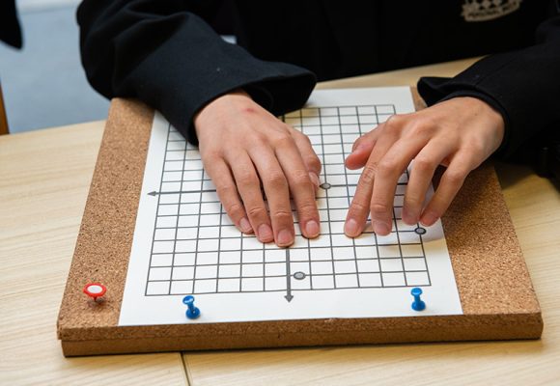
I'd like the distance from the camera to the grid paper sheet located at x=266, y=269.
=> about 78.8 centimetres
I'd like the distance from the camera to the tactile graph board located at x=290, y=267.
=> about 78.9 centimetres
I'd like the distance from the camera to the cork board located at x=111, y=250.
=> about 81.2 centimetres
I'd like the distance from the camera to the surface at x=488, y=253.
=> about 79.7 centimetres
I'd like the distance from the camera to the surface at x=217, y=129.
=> about 89.2 centimetres
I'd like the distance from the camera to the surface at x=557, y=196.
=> about 87.6 centimetres
